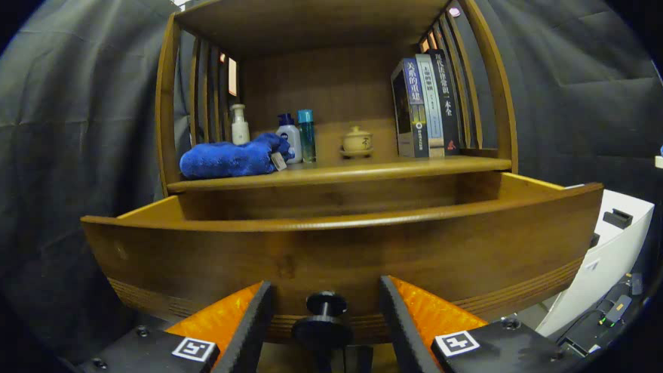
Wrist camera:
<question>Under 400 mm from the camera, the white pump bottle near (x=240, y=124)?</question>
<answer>no</answer>
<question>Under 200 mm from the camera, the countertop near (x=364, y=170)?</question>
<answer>no</answer>
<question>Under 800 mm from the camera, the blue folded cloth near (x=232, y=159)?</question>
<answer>yes</answer>
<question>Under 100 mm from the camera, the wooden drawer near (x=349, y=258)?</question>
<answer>no</answer>
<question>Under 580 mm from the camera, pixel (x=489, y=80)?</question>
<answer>yes</answer>
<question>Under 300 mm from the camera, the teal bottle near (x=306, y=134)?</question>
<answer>no</answer>
